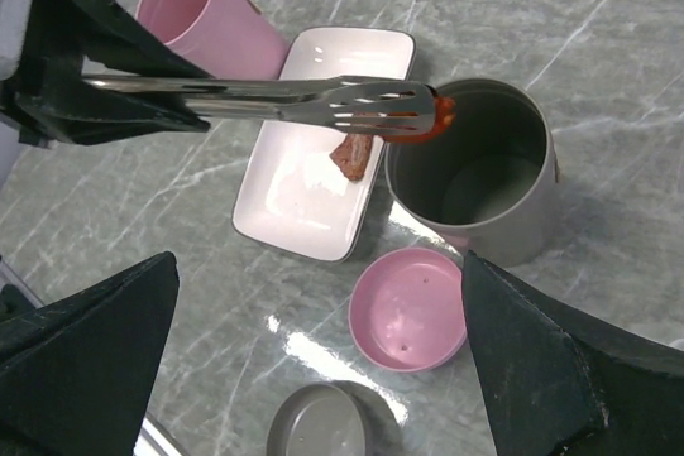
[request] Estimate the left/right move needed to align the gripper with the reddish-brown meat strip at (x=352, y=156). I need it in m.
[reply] It comes to 0.021 m right.
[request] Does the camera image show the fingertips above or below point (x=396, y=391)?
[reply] In the camera image, the fingertips are above point (x=396, y=391).
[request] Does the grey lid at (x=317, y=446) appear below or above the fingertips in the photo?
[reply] In the photo, the grey lid at (x=317, y=446) is below the fingertips.
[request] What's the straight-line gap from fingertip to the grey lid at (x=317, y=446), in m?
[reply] My estimate: 0.376 m.
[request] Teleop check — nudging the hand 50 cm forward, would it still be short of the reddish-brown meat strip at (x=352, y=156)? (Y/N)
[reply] N
